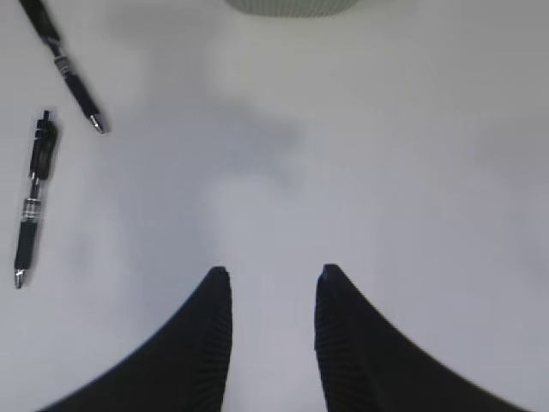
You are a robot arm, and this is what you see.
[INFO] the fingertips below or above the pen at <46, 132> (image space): below
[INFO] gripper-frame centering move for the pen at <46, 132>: 181 millimeters to the left and 29 millimeters down
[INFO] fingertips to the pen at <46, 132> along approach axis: 243 millimeters
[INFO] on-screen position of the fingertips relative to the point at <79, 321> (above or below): above
